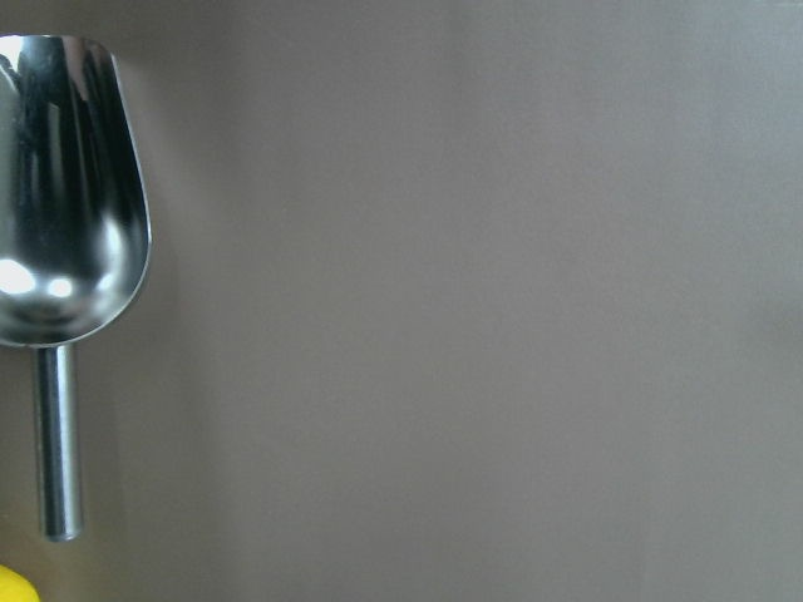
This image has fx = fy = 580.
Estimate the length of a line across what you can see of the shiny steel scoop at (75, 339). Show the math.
True size ≈ 26.8 cm
Edges: (75, 38), (75, 536)
Size in the image = 536 - 38 = 498 px
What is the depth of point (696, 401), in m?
0.377
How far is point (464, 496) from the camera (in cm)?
37.1
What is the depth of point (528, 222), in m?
0.338
